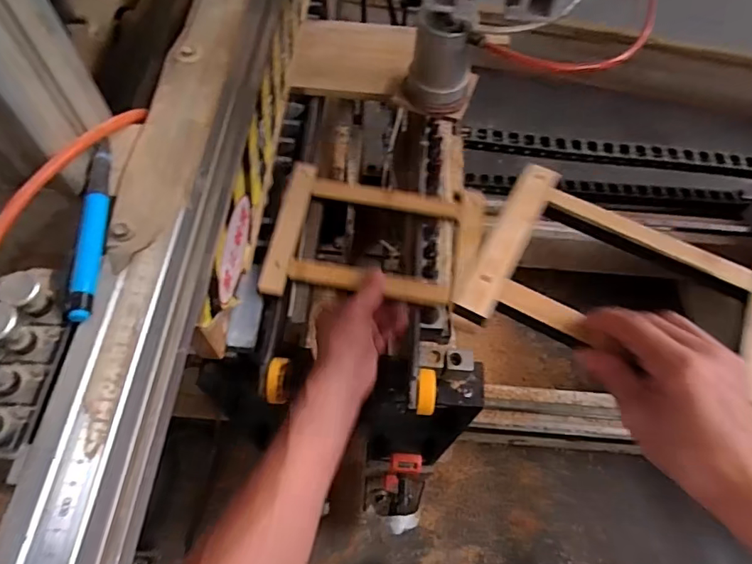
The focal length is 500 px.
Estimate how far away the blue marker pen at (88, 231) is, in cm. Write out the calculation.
Edge pixels: (109, 141), (75, 323)
True span parallel to the image plane ≈ 10.7 cm
Apparent span = √((109 - 75)² + (323 - 141)²) = 185 px
Distance from the camera = focal length · true span / apparent span = 500 · 10.7 / 185 = 28.9 cm
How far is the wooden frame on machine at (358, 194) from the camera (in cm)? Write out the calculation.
Edge pixels: (276, 221), (475, 255)
True span parallel to the image plane ≈ 23.7 cm
Apparent span = √((475 - 276)² + (255 - 221)²) = 202 px
Distance from the camera = focal length · true span / apparent span = 500 · 23.7 / 202 = 58.7 cm
